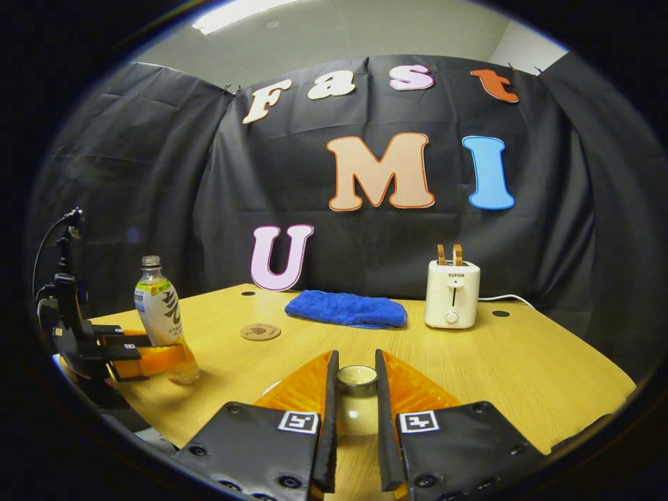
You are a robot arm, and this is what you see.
> camera to the white toaster at x=453, y=294 distance pls
Answer in centimeters.
The depth at the white toaster at x=453, y=294 is 47.6 centimetres.
> How far back from the lens is the white teacup lid at x=357, y=390 (centimeters)?
In this image, the depth of the white teacup lid at x=357, y=390 is roughly 10.3 centimetres.
> How far from the camera would you say the round coaster at x=260, y=332 is (centimeters)?
Seen from the camera, the round coaster at x=260, y=332 lies at a depth of 48.6 centimetres.
